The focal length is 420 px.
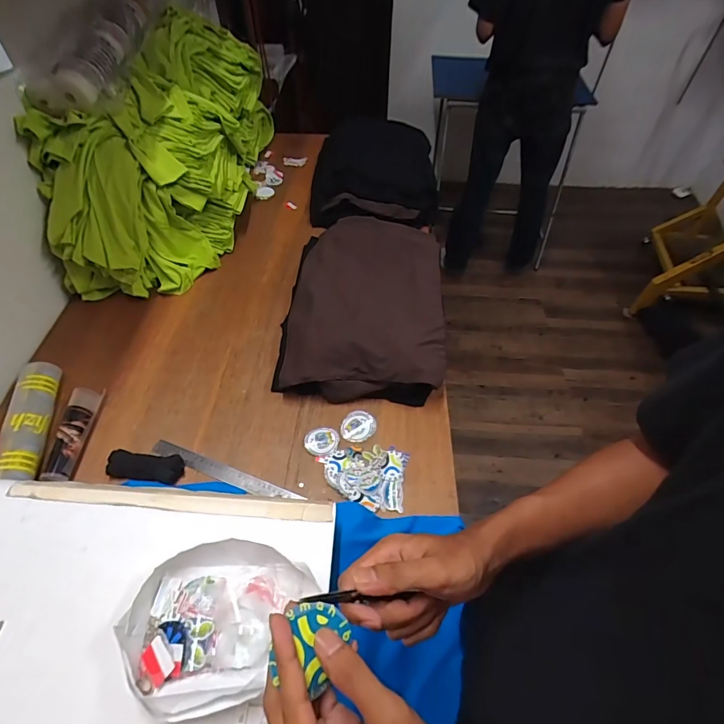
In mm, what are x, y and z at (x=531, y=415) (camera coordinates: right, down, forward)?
(716, 225, 1759)

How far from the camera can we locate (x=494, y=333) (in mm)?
2026

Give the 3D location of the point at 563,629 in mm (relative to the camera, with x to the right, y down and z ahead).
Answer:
(176, 233, 364)

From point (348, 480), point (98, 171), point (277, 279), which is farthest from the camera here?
point (277, 279)

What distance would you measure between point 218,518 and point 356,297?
0.567 metres

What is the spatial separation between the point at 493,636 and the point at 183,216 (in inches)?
42.47

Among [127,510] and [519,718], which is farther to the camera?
[127,510]

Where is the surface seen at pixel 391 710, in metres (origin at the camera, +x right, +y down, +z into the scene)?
(0.018, 0.207, 0.248)

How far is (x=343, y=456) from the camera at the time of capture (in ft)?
2.539

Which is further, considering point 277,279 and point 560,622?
point 277,279

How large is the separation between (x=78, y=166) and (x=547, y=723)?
116.8cm

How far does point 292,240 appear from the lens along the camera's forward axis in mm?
1144

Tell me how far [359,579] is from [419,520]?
0.426 metres

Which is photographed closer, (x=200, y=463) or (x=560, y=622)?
(x=560, y=622)

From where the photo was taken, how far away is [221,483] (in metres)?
0.739

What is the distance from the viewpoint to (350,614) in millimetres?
300

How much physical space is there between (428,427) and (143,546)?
1.679ft

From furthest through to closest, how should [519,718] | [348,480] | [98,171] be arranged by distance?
[98,171] > [348,480] > [519,718]

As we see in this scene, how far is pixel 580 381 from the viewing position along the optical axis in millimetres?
1880

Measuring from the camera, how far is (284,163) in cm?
142.6

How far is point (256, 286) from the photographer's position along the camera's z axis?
1.064m

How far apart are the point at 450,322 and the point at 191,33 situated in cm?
143.0

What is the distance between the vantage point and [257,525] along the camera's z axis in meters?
0.537
